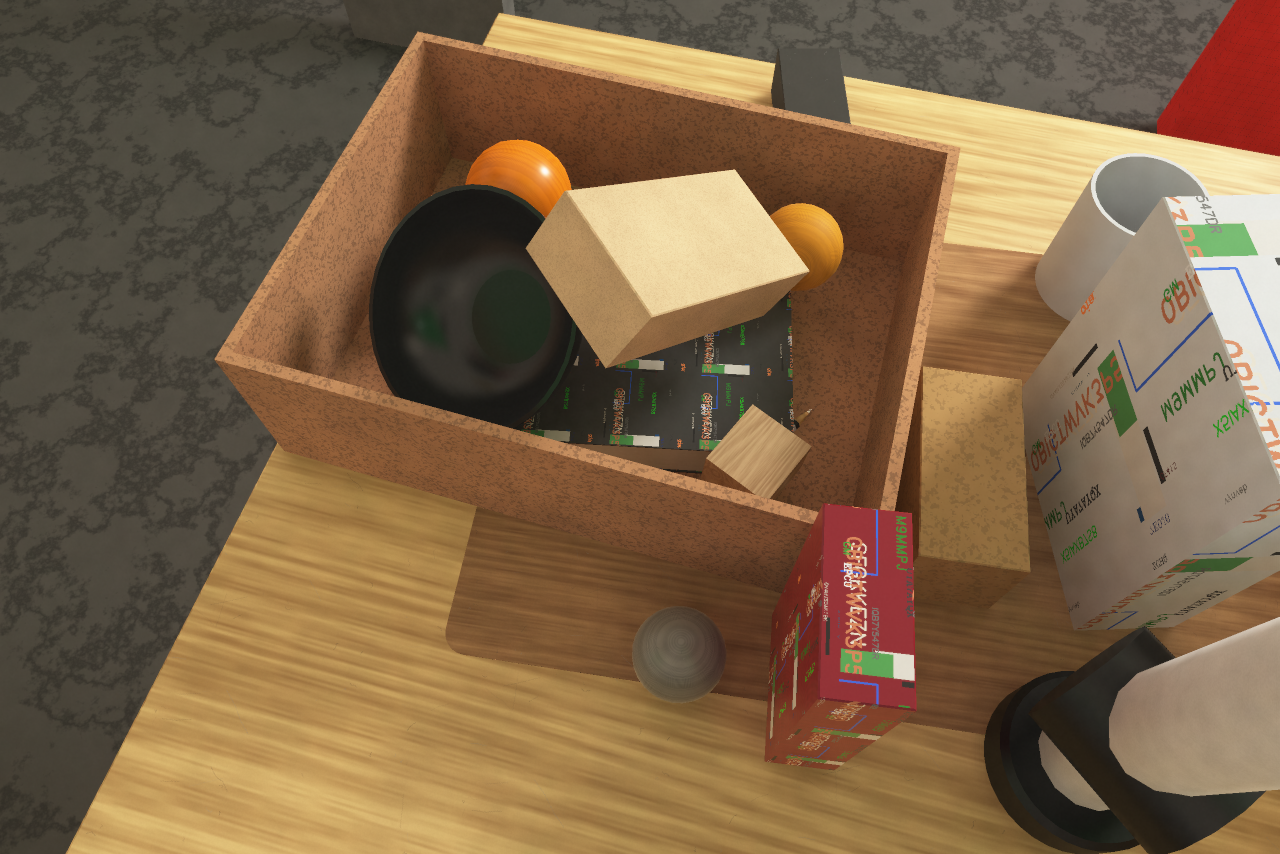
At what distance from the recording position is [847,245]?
71.8 cm

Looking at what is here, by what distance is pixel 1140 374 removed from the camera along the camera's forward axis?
496mm

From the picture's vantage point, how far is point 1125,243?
24.15 inches

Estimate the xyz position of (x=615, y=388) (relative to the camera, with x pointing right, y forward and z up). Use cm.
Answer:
(-1.7, 61.9, 2.6)

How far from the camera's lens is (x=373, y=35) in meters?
2.02

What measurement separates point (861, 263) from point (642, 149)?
0.19 meters

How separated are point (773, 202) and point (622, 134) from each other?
0.418 ft

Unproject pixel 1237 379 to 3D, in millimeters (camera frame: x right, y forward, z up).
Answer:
(277, 418, 22)

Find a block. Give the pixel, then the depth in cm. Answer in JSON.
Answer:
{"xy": [756, 456], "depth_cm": 55.9}

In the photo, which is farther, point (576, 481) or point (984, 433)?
point (984, 433)

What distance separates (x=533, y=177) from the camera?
62.4cm

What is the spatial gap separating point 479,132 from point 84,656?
1135 millimetres

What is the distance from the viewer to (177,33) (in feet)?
6.72

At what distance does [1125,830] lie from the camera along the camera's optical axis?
0.49m

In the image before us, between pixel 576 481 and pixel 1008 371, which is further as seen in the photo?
pixel 1008 371

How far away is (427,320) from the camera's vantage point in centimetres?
62.3

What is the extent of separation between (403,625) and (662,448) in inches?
7.97

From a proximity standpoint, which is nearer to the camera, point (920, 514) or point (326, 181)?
point (920, 514)
